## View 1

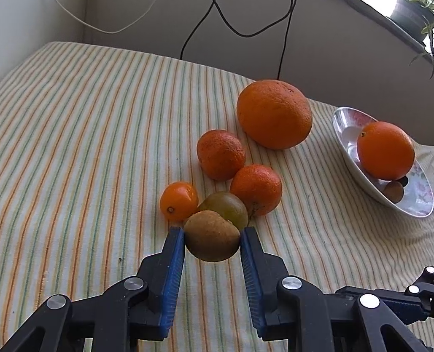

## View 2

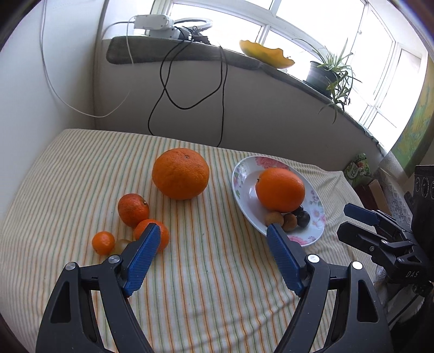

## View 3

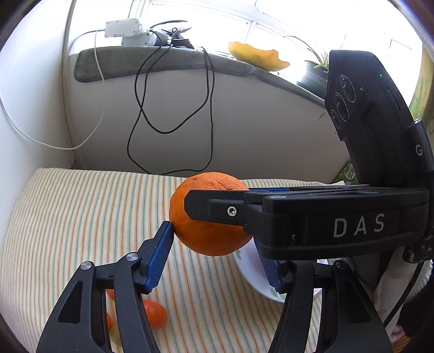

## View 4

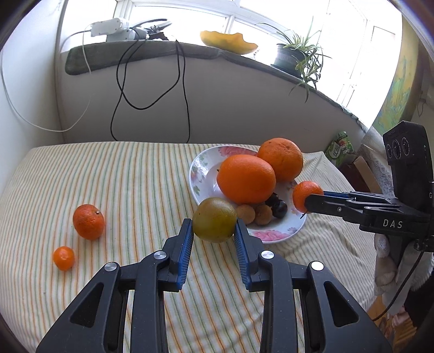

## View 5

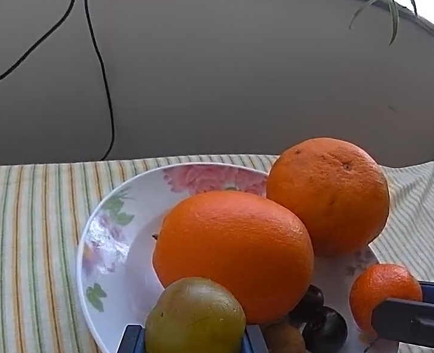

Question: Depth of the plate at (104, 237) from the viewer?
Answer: About 176 millimeters.

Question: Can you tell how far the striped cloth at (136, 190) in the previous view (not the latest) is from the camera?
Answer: About 203 millimeters.

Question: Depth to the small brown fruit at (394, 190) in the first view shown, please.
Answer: About 234 millimeters.

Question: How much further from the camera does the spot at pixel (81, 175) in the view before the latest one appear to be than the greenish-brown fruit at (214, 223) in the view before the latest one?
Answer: About 95 millimeters.

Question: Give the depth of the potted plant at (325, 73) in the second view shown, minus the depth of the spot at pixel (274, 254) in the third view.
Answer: 322 millimeters.

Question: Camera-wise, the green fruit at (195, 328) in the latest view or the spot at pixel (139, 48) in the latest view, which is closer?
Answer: The green fruit at (195, 328) in the latest view.

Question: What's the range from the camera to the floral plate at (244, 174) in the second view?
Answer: About 256 millimeters.

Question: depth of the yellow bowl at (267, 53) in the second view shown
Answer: About 340 millimeters.

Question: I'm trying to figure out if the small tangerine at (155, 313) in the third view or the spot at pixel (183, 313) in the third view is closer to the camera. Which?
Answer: The small tangerine at (155, 313) in the third view.

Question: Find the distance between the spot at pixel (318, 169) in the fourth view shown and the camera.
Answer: About 366 millimeters.

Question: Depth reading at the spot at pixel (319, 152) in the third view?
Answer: About 572 millimeters.

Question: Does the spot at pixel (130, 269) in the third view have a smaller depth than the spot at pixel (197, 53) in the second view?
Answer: Yes.

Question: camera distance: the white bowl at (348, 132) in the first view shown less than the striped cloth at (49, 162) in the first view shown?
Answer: No.

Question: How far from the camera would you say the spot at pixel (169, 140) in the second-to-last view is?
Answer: About 491 millimeters.

